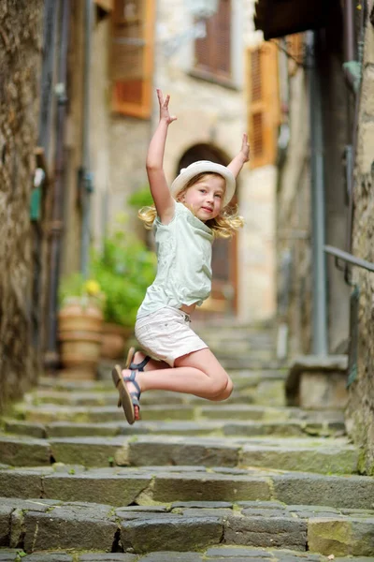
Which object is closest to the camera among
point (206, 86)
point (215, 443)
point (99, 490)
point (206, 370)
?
point (206, 370)

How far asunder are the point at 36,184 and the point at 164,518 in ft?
16.7

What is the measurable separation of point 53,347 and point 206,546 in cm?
831

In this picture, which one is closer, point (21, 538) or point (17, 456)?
point (21, 538)

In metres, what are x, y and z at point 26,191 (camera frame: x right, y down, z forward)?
(-1.11, -0.62, 9.61)

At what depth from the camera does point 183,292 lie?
542 cm

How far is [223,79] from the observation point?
1093 inches

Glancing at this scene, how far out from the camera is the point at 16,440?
7.35m

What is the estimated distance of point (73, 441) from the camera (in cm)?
744

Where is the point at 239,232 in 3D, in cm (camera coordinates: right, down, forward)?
(104, -95, 2726)

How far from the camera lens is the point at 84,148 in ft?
57.0

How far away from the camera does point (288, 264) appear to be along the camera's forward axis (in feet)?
57.7

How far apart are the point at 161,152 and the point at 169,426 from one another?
369 cm

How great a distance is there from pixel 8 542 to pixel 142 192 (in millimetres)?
18356

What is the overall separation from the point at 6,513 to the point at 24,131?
4.11m

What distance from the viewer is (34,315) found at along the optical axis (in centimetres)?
1120

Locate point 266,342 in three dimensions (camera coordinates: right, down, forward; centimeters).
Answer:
(103, 80, 1804)

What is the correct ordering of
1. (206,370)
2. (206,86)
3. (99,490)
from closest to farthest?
(206,370) → (99,490) → (206,86)

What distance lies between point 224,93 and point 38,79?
58.9 feet

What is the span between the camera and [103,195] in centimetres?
2263

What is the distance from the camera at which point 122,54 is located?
23.6 meters

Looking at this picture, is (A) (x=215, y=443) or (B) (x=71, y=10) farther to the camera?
(B) (x=71, y=10)

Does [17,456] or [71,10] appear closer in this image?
[17,456]
